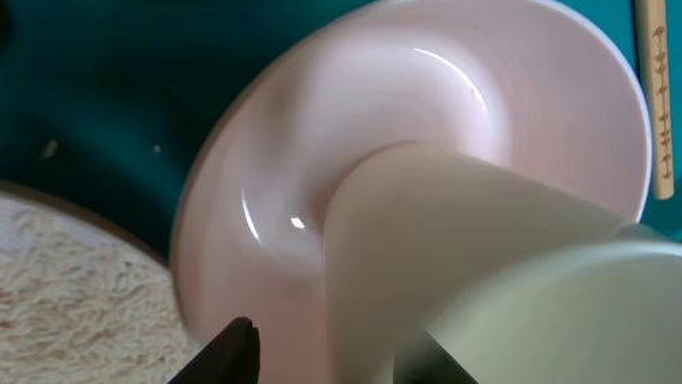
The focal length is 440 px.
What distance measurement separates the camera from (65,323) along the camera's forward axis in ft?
0.43

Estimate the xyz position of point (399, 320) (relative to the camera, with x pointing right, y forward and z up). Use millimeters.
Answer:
(11, 82, -24)

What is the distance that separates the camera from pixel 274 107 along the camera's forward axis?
0.12m

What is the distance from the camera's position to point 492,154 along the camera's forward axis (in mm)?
137

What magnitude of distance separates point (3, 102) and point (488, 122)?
13.2 cm

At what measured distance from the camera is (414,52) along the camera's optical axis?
0.12m

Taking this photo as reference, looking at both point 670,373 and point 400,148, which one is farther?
point 400,148

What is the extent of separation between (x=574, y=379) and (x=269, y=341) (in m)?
0.07

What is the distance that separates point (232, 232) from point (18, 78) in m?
0.07

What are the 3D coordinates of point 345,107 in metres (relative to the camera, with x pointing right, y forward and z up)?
(0.001, 0.126, 0.024)

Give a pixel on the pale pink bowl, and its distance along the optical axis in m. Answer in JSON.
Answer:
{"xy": [301, 158], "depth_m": 0.130}

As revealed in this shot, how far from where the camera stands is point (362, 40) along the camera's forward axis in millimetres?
114

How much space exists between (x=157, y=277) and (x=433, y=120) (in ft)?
0.31

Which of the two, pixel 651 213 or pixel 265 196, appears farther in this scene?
pixel 651 213

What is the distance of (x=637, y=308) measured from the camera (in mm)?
90

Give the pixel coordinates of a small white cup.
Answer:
[490,293]

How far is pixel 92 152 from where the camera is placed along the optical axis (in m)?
0.12

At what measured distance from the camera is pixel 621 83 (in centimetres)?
9.8
